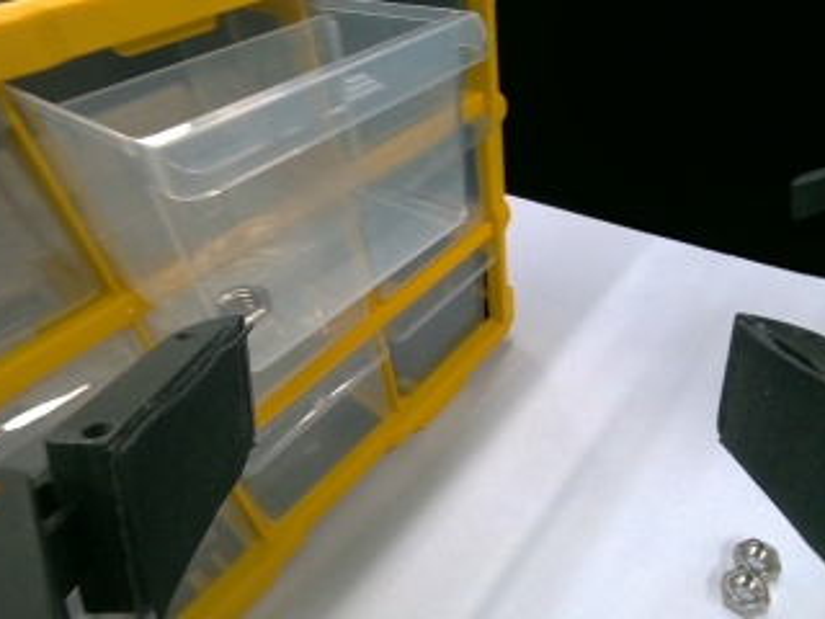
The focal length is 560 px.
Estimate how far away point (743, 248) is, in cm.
120.6
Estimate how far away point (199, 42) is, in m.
0.213
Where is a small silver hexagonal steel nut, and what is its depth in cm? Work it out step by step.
Location: (743, 591)
Opposite edges: (723, 591), (766, 591)
Span in pixels = 766 - 723 = 43 px
Real span ≈ 2.2 cm
Depth = focal length · real span / span in pixels = 560 · 2.2 / 43 = 28.7 cm
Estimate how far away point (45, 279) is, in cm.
19.8
